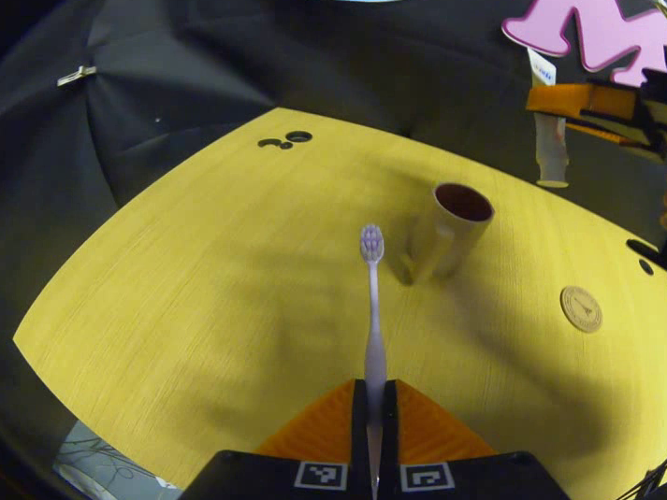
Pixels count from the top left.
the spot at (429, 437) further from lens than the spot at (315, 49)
No.
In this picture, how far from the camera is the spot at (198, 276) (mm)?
Roughly 314 mm.
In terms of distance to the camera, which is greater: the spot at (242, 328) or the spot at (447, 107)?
The spot at (447, 107).
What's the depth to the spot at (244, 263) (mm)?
Roughly 337 mm.
